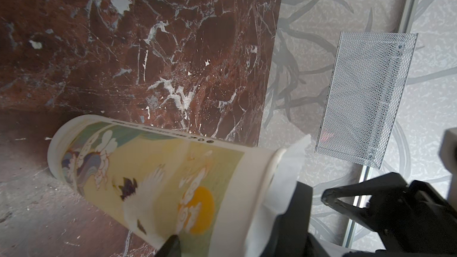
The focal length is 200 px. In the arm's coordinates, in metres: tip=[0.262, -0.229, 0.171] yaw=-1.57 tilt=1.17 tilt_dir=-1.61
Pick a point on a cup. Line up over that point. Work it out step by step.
Cup: at (143, 181)
Where the gripper would land: (97, 184)
Offset right in the image ~ 0.002 m
Offset up in the image ~ 0.016 m
Image right, in the arm's axes = (cos(yaw), sin(yaw)) = (cos(-1.57), sin(-1.57)) = (0.001, -1.000)
Image up, in the arm's axes = (-sin(yaw), cos(yaw)) = (1.000, 0.001)
Move = offset right * image right + offset up * image up = 0.002 * (0.001, -1.000) + 0.016 * (1.000, 0.001) = (0.016, -0.002) m
Target = tip + move = (0.262, -0.229) + (0.016, -0.002) = (0.278, -0.231) m
Distance to move = sqrt(0.016**2 + (-0.002)**2) = 0.016 m
Lined up before the move (within 0.02 m)? 0.016 < 0.02, so yes
